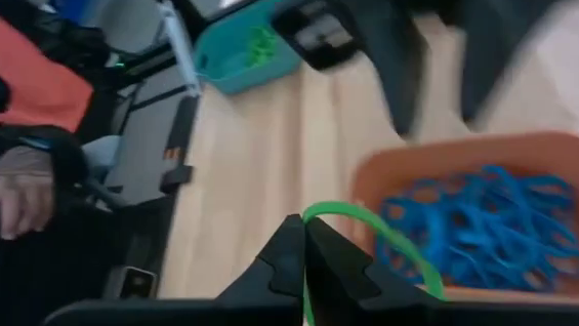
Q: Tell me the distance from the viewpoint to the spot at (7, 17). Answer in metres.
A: The depth is 0.61 metres.
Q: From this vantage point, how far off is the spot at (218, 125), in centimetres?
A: Around 48 centimetres.
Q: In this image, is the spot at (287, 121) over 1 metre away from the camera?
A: No
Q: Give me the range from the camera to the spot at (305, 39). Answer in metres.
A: It's 0.20 metres away.
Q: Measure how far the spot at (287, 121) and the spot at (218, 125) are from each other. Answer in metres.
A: Close to 0.12 metres.
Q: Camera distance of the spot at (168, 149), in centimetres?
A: Depth: 191 centimetres.
